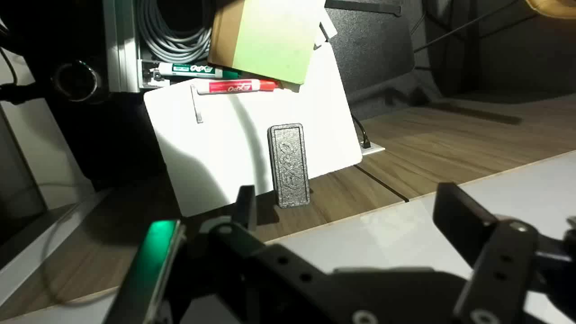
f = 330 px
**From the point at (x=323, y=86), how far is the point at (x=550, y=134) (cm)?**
75.8 centimetres

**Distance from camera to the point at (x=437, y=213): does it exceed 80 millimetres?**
yes

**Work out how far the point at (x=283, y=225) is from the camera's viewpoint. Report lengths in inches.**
30.7 inches

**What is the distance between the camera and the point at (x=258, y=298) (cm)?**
9.9 centimetres

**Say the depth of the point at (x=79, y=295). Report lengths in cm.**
69.7 centimetres

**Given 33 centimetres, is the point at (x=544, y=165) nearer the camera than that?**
no

